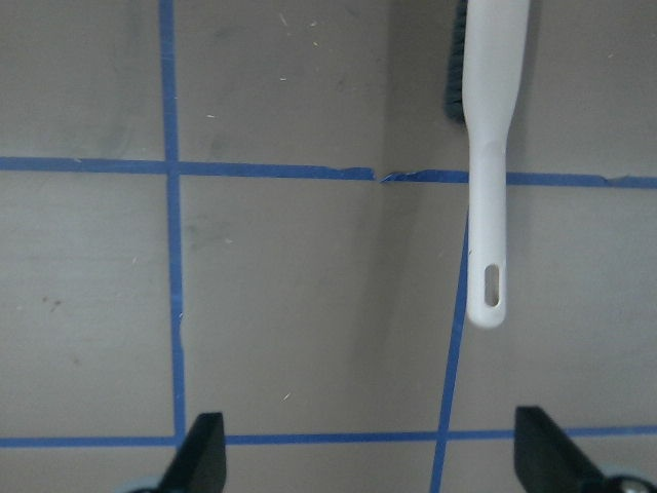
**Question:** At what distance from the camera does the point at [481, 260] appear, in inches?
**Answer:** The camera is 12.6 inches from the point at [481, 260].

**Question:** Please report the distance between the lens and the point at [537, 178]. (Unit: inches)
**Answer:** The depth is 15.1 inches.

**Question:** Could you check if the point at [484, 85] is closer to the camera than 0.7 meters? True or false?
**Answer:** True.

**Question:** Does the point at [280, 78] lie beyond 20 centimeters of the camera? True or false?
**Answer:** True.

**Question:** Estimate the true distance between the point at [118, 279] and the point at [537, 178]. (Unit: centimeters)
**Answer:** That's roughly 34.6 centimeters.

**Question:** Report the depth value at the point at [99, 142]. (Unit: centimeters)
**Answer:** Around 34.9 centimeters.

